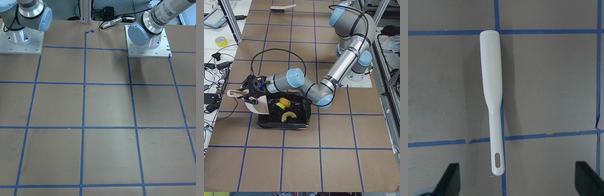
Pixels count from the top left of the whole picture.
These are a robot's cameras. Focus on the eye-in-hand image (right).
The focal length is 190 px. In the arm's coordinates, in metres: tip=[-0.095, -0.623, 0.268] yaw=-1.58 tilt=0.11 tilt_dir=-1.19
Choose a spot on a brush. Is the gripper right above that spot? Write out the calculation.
Brush: at (493, 101)
Spot straight below the gripper: (498, 122)
Gap right in the image ≈ -0.007 m
Gap up in the image ≈ 0.040 m
Image right, in the arm's axes = (cos(yaw), sin(yaw)) = (cos(-1.58), sin(-1.58)) = (-0.009, -1.000)
Image up, in the arm's axes = (-sin(yaw), cos(yaw)) = (1.000, -0.009)
Move = gap right × image right + gap up × image up = -0.007 × (-0.009, -1.000) + 0.040 × (1.000, -0.009) = (0.040, 0.007) m
New position = tip + move = (-0.095, -0.623) + (0.040, 0.007) = (-0.055, -0.616) m
Distance to move = √(0.040² + 0.007²) = 0.041 m
Lined up (within 0.02 m)? 0.041 ≥ 0.02, so no
